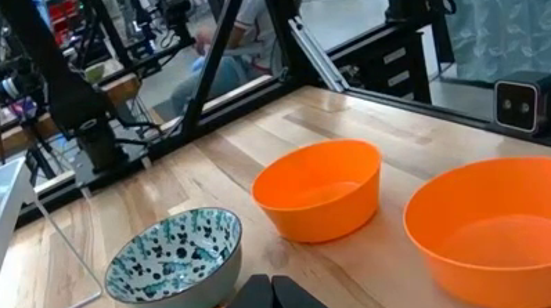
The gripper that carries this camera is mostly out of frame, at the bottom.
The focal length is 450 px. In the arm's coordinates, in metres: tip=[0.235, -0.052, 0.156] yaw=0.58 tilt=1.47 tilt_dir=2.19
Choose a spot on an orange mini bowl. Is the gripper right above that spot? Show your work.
Orange mini bowl: at (517, 218)
Spot straight below the gripper: below the picture
Gap right in the picture ≈ 0.152 m
Gap up in the picture ≈ 0.205 m
Picture right, in the arm's axes = (cos(yaw), sin(yaw)) = (cos(0.58), sin(0.58)) = (0.836, 0.548)
Picture up, in the arm's axes = (-sin(yaw), cos(yaw)) = (-0.548, 0.836)
Move = gap right * picture right + gap up * picture up = 0.152 * (0.836, 0.548) + 0.205 * (-0.548, 0.836) = (0.015, 0.255) m
Goal = tip + move = (0.235, -0.052) + (0.015, 0.255) = (0.250, 0.203) m
Distance to move = sqrt(0.015^2 + 0.255^2) = 0.255 m
Lined up (within 0.02 m)? 0.255 >= 0.02, so no
